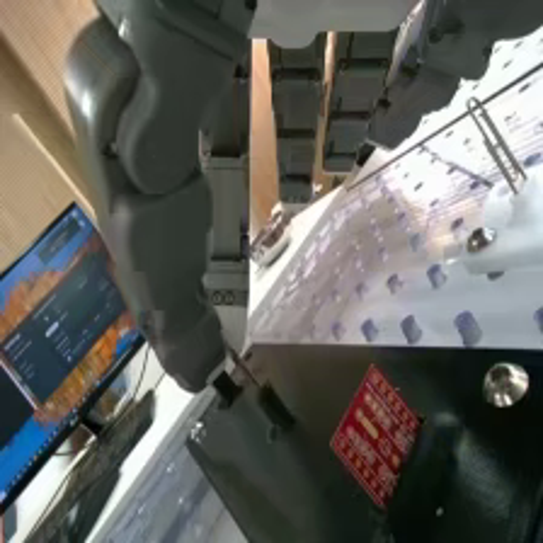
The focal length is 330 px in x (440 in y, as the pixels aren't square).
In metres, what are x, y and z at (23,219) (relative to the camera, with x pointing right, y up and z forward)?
(-1.729, 0.263, 2.259)

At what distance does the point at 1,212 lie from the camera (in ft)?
7.268

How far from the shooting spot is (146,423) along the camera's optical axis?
0.640 meters

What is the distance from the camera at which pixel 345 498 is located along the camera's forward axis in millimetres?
93

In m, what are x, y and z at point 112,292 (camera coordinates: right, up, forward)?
(-0.417, -0.042, 0.850)

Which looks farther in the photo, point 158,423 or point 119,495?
point 158,423

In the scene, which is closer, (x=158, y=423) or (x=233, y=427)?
(x=233, y=427)

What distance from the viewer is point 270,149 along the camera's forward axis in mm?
3129

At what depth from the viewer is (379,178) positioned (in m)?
0.312

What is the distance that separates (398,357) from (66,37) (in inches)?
106.83

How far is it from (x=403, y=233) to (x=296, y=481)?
129 mm

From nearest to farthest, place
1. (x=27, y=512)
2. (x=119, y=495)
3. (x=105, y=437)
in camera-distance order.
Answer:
(x=119, y=495)
(x=105, y=437)
(x=27, y=512)

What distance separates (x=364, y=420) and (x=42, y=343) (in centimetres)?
93.2

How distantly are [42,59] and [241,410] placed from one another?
272.8 centimetres

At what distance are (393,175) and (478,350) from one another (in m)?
0.210

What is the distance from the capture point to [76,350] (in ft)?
2.670

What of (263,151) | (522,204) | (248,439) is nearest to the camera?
(522,204)

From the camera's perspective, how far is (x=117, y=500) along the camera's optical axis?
495mm

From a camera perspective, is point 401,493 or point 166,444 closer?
point 401,493

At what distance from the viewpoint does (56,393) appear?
2.598ft

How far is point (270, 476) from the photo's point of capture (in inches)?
4.96

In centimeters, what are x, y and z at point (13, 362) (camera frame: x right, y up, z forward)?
(-62.0, -16.5, 78.0)

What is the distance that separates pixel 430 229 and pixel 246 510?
13.7 centimetres
